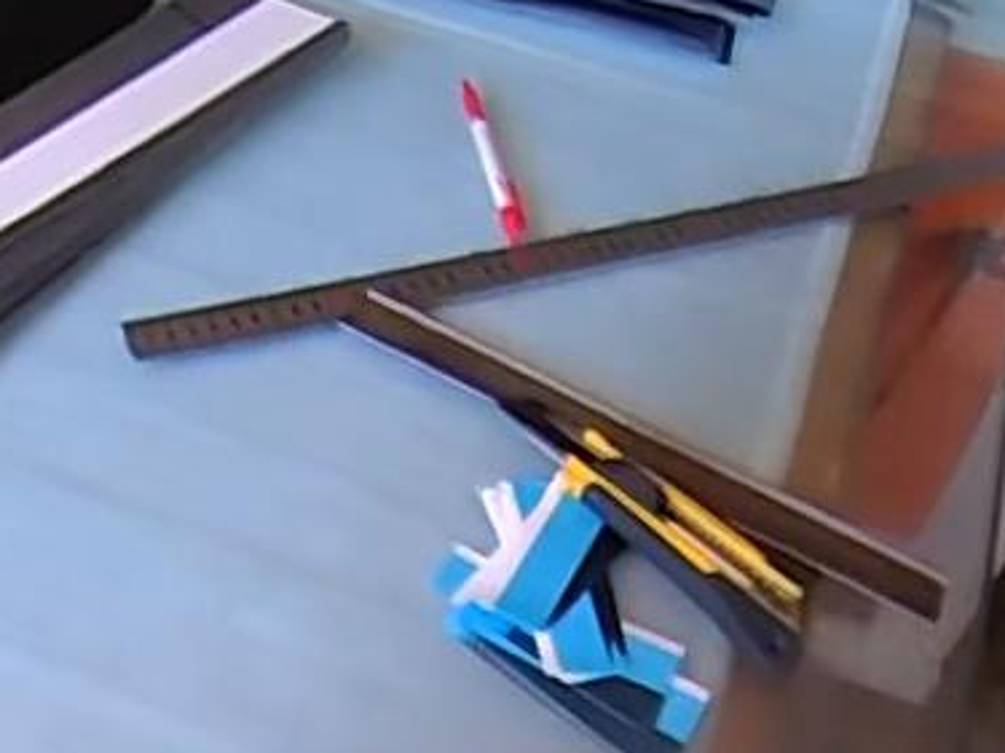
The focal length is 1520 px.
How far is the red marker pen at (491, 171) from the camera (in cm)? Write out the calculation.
Opposite edges: (466, 79), (520, 244)
True size across the view ≈ 9.1 cm
Size in the image = √((520 − 466)² + (244 − 79)²) = 174 px
Distance from the camera = focal length × true size ÷ size in the image = 1520 × 9.1 ÷ 174 = 79.5 cm
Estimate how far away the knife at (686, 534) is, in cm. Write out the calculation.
Opposite edges: (571, 448), (802, 614)
True size across the view ≈ 11.6 cm
Size in the image = √((802 − 571)² + (614 − 448)²) = 284 px
Distance from the camera = focal length × true size ÷ size in the image = 1520 × 11.6 ÷ 284 = 62.1 cm
